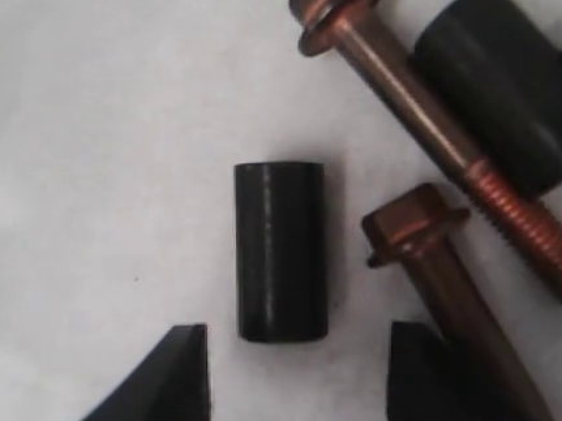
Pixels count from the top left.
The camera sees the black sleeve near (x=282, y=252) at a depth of 4.6 inches.
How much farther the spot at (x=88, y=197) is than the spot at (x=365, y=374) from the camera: 0.8 inches.
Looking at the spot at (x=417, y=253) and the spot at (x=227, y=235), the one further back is the spot at (x=227, y=235).
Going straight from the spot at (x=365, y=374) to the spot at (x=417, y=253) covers 1.2 inches.
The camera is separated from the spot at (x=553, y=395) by 4.5 inches.
